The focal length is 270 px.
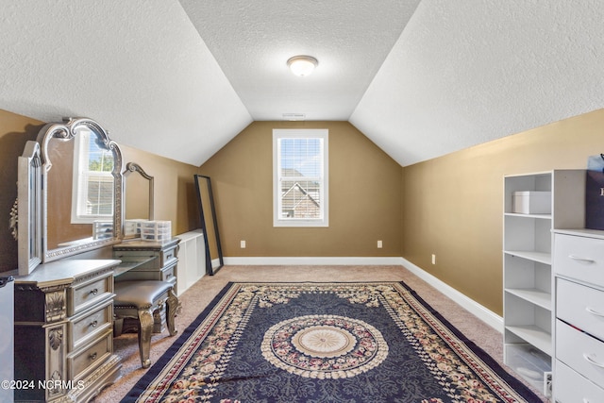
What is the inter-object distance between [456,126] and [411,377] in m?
2.24

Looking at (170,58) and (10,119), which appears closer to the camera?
(10,119)

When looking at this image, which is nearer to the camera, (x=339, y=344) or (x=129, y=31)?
(x=129, y=31)

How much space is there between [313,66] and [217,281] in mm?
3016

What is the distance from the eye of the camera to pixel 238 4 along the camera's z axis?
5.72 feet

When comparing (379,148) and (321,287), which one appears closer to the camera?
(321,287)

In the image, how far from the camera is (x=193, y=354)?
6.75ft

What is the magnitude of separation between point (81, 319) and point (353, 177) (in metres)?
3.90

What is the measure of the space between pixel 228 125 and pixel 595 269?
3929 mm

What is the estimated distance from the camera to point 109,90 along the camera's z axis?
195cm

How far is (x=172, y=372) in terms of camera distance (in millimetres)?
1849

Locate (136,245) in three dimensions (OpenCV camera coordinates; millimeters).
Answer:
(-1470, 394, 2361)

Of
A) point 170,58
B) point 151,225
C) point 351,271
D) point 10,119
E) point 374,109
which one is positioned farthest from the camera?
point 351,271

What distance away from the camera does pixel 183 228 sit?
3996mm

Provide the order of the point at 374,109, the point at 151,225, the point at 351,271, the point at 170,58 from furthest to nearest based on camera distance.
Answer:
the point at 351,271 > the point at 374,109 > the point at 151,225 > the point at 170,58

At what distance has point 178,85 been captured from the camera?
240 centimetres

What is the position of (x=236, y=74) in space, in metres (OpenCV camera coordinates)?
(-0.68, -1.32, 2.75)

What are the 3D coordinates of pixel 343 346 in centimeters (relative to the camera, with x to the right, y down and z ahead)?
(33, 118, 215)

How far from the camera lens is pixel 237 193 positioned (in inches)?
181

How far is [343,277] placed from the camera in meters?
3.96

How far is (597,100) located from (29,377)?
11.4 ft

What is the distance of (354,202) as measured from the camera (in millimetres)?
4602

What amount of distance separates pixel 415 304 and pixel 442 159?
1.81 meters
